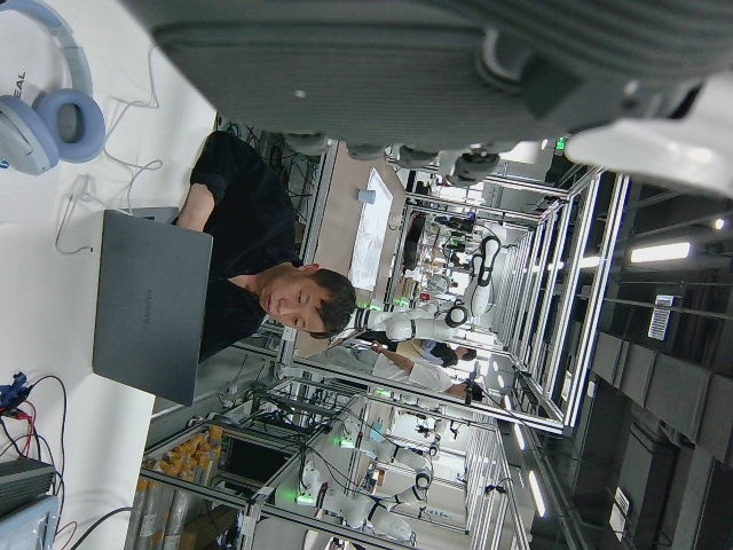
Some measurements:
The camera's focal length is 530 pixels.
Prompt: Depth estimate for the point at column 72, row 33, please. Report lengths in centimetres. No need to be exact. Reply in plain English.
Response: Roughly 75 cm from the viewpoint.

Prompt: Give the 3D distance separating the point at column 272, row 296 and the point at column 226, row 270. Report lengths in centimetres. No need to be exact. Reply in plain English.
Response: It comes to 14 cm.

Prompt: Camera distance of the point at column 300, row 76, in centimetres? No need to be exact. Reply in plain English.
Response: It's about 9 cm away.

